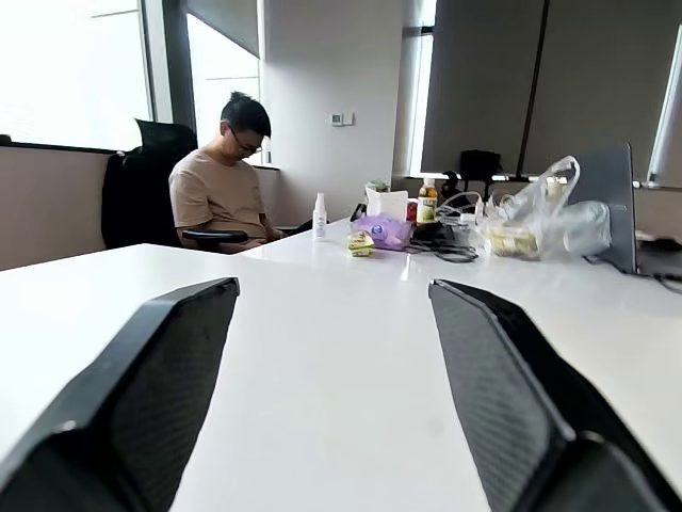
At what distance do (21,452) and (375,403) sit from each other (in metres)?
0.222

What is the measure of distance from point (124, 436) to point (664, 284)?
0.835m

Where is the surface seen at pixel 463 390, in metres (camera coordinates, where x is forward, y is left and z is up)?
(0.079, -0.030, -0.029)

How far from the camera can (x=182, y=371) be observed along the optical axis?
0.069 meters

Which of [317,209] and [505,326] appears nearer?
[505,326]

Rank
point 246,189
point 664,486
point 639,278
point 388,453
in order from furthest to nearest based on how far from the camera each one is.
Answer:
point 246,189
point 639,278
point 388,453
point 664,486

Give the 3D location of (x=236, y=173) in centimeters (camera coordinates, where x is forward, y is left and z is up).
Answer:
(142.4, 46.6, 43.7)

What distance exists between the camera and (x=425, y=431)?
0.215 m

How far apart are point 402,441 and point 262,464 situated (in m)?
0.087

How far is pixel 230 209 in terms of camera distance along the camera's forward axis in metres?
1.398

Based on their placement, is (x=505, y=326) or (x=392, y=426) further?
(x=392, y=426)

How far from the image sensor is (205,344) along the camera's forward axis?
0.080 meters

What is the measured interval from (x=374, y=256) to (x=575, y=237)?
458 millimetres

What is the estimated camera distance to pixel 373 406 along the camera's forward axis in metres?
0.236

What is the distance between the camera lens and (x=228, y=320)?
0.096m

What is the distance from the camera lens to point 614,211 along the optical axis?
0.651m

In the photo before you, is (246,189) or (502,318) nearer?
(502,318)

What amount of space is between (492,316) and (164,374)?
68mm

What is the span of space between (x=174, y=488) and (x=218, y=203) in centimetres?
141.9

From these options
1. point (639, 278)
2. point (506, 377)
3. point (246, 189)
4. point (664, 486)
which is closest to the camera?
point (664, 486)

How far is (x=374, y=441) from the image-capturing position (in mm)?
205

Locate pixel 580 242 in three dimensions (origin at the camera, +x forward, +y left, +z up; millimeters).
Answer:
(728, -537, 67)

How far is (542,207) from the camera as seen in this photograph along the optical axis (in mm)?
707
